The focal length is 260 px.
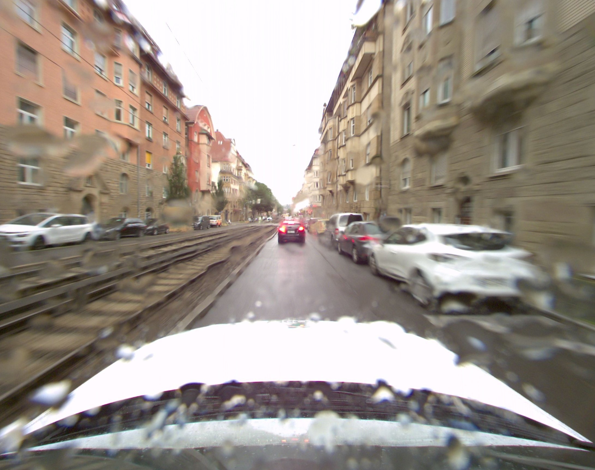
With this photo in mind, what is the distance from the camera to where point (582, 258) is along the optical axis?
659cm

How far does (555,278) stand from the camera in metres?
6.71

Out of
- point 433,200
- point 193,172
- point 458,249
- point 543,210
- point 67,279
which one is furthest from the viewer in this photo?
point 193,172

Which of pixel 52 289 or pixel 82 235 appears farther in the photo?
pixel 82 235

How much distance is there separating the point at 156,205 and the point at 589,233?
34.6 m

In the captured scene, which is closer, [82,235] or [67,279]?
[67,279]

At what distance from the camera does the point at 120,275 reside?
6.73 m

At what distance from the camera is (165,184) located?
3386 centimetres

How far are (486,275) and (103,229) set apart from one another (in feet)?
63.9

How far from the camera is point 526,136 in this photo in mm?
7892

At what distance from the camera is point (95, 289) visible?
573 centimetres

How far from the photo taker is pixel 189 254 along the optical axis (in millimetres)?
11357

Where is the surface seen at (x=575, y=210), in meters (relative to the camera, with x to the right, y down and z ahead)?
(6.67, -0.60, 6.70)

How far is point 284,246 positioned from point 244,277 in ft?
25.3

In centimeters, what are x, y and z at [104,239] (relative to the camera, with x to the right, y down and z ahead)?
(-1296, 29, 1702)

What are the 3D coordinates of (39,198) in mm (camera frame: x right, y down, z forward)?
(-16651, -2334, 16036)

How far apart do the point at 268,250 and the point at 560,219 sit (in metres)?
10.2

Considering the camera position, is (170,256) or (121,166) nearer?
(170,256)

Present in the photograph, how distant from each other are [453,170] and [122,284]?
12456 mm

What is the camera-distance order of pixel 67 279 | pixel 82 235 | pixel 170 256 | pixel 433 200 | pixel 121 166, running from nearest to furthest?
1. pixel 67 279
2. pixel 170 256
3. pixel 433 200
4. pixel 82 235
5. pixel 121 166

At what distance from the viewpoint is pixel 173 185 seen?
28.2 metres

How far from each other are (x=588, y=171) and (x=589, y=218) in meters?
1.06

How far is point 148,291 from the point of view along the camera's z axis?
599 cm
